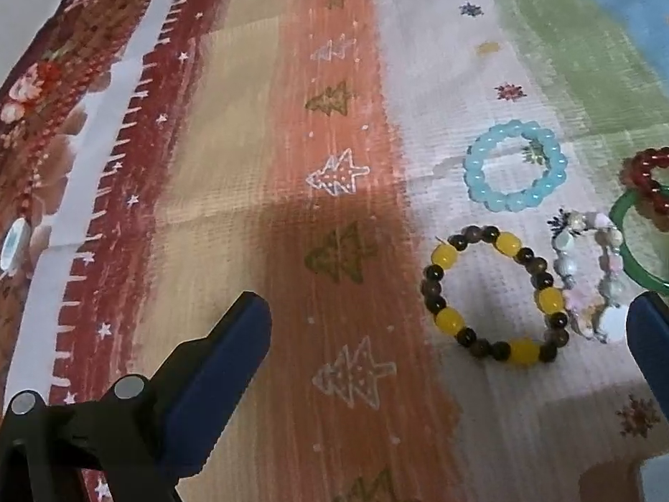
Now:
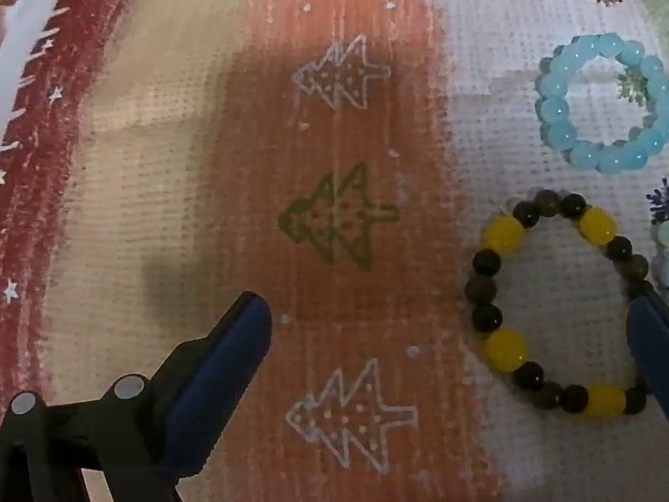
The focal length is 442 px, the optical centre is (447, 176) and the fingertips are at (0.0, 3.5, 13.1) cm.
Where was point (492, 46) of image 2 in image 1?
[434, 144]
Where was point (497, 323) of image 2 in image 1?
[440, 306]
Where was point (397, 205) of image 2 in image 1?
[376, 246]
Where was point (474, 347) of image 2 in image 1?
[430, 322]
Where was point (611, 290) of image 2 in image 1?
[524, 284]
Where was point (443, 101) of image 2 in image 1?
[403, 183]
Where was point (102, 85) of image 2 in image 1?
[170, 192]
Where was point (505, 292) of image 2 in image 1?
[448, 289]
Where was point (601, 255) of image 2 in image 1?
[514, 262]
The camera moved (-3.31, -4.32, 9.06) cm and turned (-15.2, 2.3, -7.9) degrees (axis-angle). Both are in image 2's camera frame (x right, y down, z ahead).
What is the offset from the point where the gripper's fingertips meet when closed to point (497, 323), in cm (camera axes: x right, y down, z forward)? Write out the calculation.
Same point in image 1: (440, 306)
Lens distortion: small
Corrected for the turn = (440, 306) rotated by (15.2, -2.3, 7.9) degrees = (414, 182)
Shift in y = 182 - 323 = -141 px
Pixels from centre = 182 - 176 = 6 px
Depth = (focal length * move down - pixels from centre * move ahead) / shift = (442 * (-4.32) - 6 * 9.06) / (-141) = (-1909.44 - 54.36) / (-141) = -1963.8 / (-141) = 13.9 cm
Right of the camera ≈ 1.6 cm
Down from the camera ≈ 4.8 cm
Offset = (right, down, depth) - fingertips = (1.6, 4.8, 13.9) - (0.0, 3.5, 13.1) = (1.6, 1.3, 0.8) cm
Would the fingertips close on that exact spot? maybe
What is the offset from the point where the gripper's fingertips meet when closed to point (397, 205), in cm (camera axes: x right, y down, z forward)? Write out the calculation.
Same point in image 1: (376, 246)
Lens distortion: small
Corrected for the turn = (376, 246) rotated by (15.2, -2.3, 7.9) degrees = (357, 117)
Shift in y = 117 - 205 = -88 px
Pixels from centre = 117 - 176 = -59 px
Depth = (focal length * move down - pixels from centre * move ahead) / shift = (442 * (-4.32) - (-59) * 9.06) / (-88) = (-1909.44 - (-534.54)) / (-88) = -1374.9 / (-88) = 15.6 cm
Right of the camera = (x - centre x) * depth / focal length = (397 - 447) * 15.6 / 442 = -1.8 cm
Down from the camera = (y - centre y) * depth / focal length = (205 - 176) * 15.6 / 442 = 1.0 cm
Offset = (right, down, depth) - fingertips = (-1.8, 1.0, 15.6) - (0.0, 3.5, 13.1) = (-1.8, -2.5, 2.5) cm
Would the fingertips close on that exact spot? no
